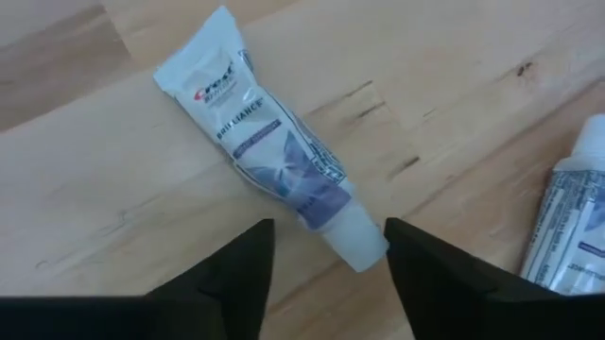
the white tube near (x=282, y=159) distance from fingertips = 0.03 m.
